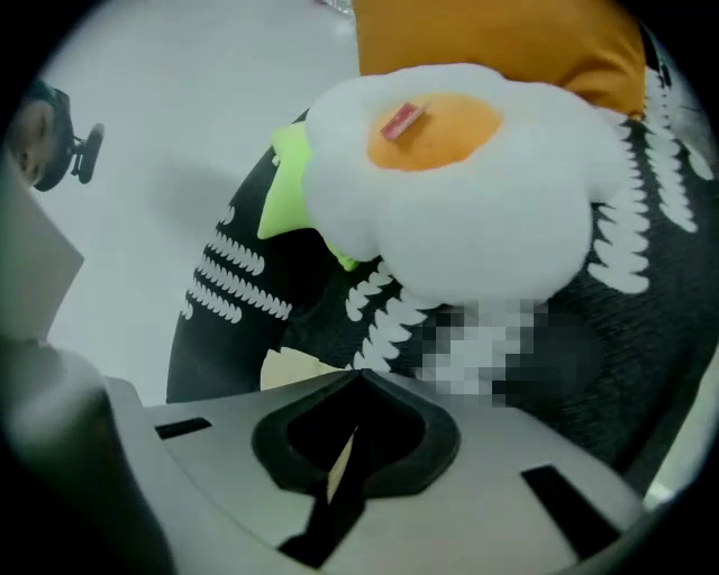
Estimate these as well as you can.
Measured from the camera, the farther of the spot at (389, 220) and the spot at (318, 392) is the spot at (389, 220).
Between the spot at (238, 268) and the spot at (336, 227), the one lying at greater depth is the spot at (238, 268).
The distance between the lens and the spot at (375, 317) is 15.9 cm.
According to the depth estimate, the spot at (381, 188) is 12.6 cm from the camera.
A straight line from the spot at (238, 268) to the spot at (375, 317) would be 34.8 cm long.
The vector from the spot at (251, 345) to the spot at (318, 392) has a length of 40.7 cm.
